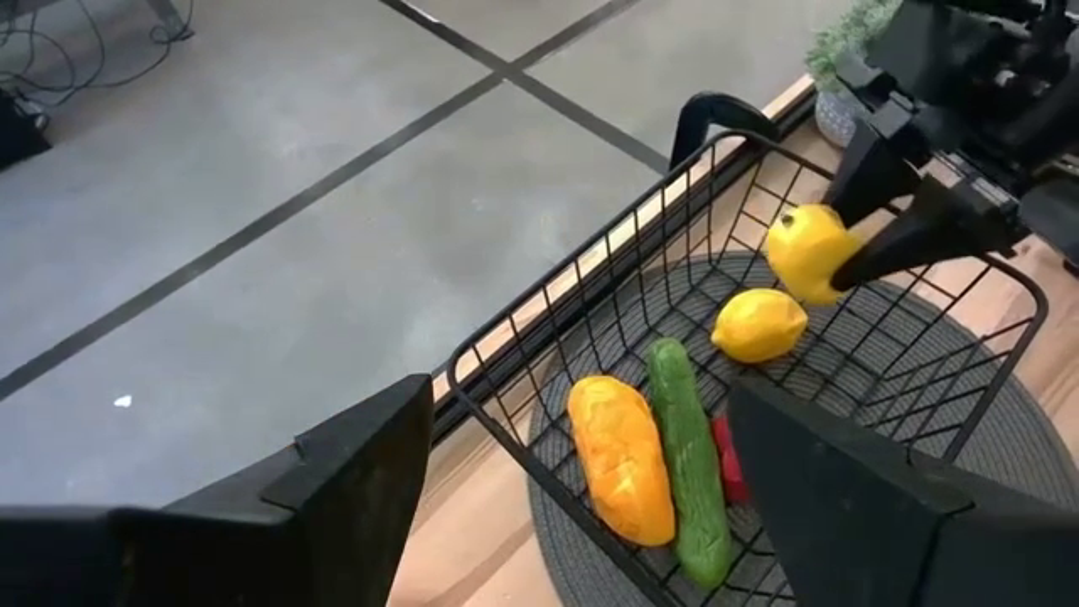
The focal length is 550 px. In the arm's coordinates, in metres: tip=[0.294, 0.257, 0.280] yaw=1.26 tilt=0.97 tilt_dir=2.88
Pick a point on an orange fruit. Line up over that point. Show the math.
Orange fruit: at (619, 459)
Going straight down, the gripper lands at: (594, 600)
Error right in the image ≈ 0.019 m
Error up in the image ≈ 0.071 m
Image right, in the arm's axes = (cos(yaw), sin(yaw)) = (cos(1.26), sin(1.26)) = (0.306, 0.952)
Image up, in the arm's axes = (-sin(yaw), cos(yaw)) = (-0.952, 0.306)
Move = error right × image right + error up × image up = 0.019 × (0.306, 0.952) + 0.071 × (-0.952, 0.306) = (-0.062, 0.040) m
New position = tip + move = (0.294, 0.257) + (-0.062, 0.040) = (0.232, 0.297) m
Distance to move = √((-0.062)² + 0.040²) = 0.074 m
Lined up to begin with (within 0.02 m)? 0.074 ≥ 0.02, so no
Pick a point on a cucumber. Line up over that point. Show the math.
Cucumber: at (690, 462)
Going straight down, the gripper lands at: (594, 600)
Error right in the image ≈ 0.066 m
Error up in the image ≈ 0.074 m
Image right, in the arm's axes = (cos(yaw), sin(yaw)) = (cos(1.26), sin(1.26)) = (0.306, 0.952)
Image up, in the arm's axes = (-sin(yaw), cos(yaw)) = (-0.952, 0.306)
Move = error right × image right + error up × image up = 0.066 × (0.306, 0.952) + 0.074 × (-0.952, 0.306) = (-0.050, 0.085) m
New position = tip + move = (0.294, 0.257) + (-0.050, 0.085) = (0.244, 0.342) m
Distance to move = √((-0.050)² + 0.085²) = 0.099 m
Lined up to begin with (within 0.02 m)? 0.099 ≥ 0.02, so no
